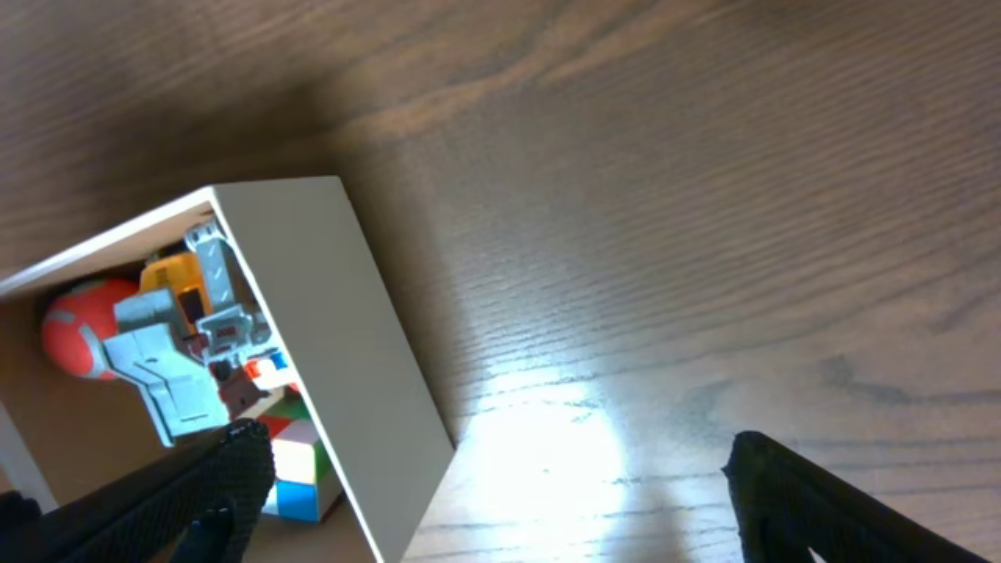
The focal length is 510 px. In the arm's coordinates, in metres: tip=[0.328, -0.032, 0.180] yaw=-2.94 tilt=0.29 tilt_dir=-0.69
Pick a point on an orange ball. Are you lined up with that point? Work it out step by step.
Orange ball: at (78, 326)
Going straight down, the gripper lands at: (562, 273)
Gap right in the image ≈ -0.247 m
Gap up in the image ≈ -0.026 m
Image right, in the arm's axes = (cos(yaw), sin(yaw)) = (cos(-2.94), sin(-2.94)) = (-0.980, -0.200)
Image up, in the arm's axes = (-sin(yaw), cos(yaw)) = (0.200, -0.980)
Move = gap right × image right + gap up × image up = -0.247 × (-0.980, -0.200) + (-0.026) × (0.200, -0.980) = (0.237, 0.075) m
Goal = tip + move = (0.328, -0.032) + (0.237, 0.075) = (0.565, 0.043) m
Length of the move = √(0.237² + 0.075²) = 0.249 m
Lined up (within 0.02 m)? 0.249 ≥ 0.02, so no
